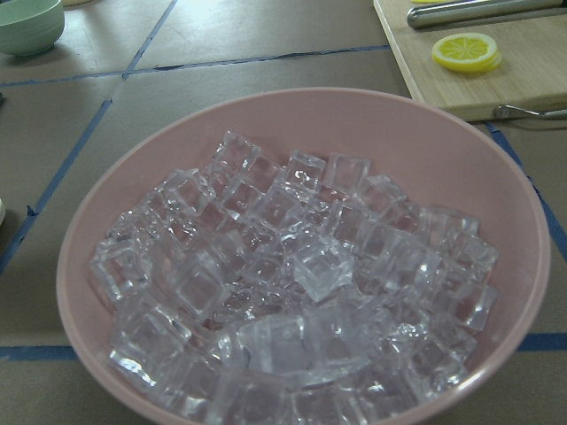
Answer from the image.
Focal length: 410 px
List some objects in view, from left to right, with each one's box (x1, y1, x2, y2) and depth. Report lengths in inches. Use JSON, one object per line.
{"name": "light green bowl", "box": [0, 0, 65, 56], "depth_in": 23.1}
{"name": "pink bowl", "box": [57, 88, 550, 425], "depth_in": 8.8}
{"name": "clear ice cube", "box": [89, 240, 151, 304], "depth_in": 7.4}
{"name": "clear ice cube", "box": [149, 351, 221, 421], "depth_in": 6.0}
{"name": "clear ice cube", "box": [163, 169, 215, 214], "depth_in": 9.3}
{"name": "clear ice cube", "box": [205, 368, 290, 425], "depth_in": 5.7}
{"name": "clear ice cube", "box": [213, 131, 261, 175], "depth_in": 9.8}
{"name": "clear ice cube", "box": [242, 155, 284, 193], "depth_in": 9.9}
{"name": "clear ice cube", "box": [251, 185, 300, 231], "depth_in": 9.6}
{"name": "clear ice cube", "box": [284, 150, 326, 201], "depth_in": 10.0}
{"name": "clear ice cube", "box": [291, 237, 353, 302], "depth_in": 8.2}
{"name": "clear ice cube", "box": [322, 153, 371, 195], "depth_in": 9.7}
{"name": "clear ice cube", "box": [356, 174, 408, 215], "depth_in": 9.3}
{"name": "wooden cutting board", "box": [374, 0, 567, 121], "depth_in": 15.3}
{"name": "clear ice cube", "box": [416, 206, 479, 247], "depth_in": 8.4}
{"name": "yellow lemon slice", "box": [432, 33, 501, 73], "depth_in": 15.9}
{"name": "clear ice cube", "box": [440, 228, 499, 282], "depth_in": 7.5}
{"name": "metal utensil", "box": [493, 104, 567, 120], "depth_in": 14.2}

